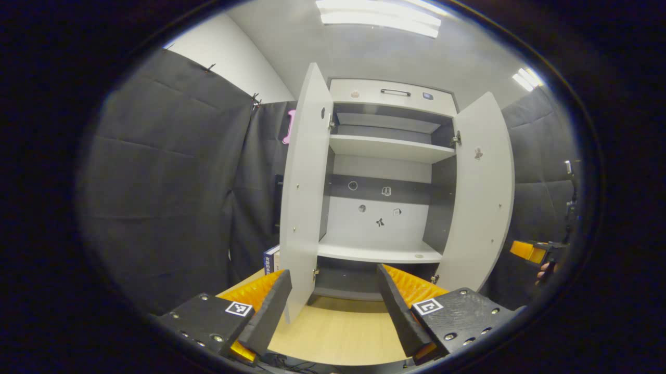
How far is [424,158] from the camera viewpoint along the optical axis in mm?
714

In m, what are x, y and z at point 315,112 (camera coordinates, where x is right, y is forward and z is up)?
(-0.047, 0.418, 0.245)

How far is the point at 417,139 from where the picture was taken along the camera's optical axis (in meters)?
0.81

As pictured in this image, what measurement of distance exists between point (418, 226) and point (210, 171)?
4.693ft

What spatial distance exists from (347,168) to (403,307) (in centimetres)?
83.3

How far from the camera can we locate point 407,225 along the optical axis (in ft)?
2.69

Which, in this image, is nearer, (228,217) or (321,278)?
(321,278)

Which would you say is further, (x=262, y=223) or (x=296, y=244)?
(x=262, y=223)

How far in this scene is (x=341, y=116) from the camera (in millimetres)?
740

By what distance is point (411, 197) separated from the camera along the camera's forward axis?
82.5cm

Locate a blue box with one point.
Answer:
[270,258]

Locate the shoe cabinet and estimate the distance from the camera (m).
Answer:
(387, 171), 0.847 m

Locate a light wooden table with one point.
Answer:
(338, 332)

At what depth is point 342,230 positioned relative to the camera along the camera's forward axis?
86.2cm

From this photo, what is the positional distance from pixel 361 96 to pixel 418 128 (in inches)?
14.73

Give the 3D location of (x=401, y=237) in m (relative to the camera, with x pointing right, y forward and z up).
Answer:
(0.376, 0.818, -0.298)

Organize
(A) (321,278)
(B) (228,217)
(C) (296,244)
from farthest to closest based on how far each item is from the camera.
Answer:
(B) (228,217) → (A) (321,278) → (C) (296,244)

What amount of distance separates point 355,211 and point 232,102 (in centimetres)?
143.1

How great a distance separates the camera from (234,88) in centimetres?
106.1

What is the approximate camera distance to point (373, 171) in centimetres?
85.9
